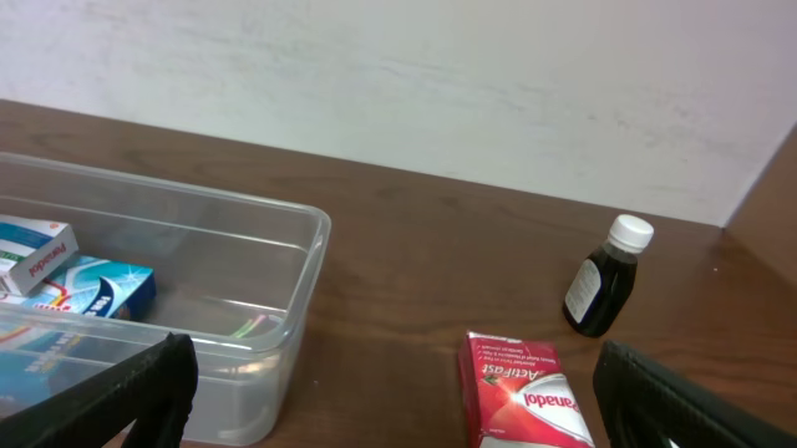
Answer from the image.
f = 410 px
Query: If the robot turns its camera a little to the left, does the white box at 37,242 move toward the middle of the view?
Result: yes
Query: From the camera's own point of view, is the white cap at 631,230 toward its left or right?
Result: right
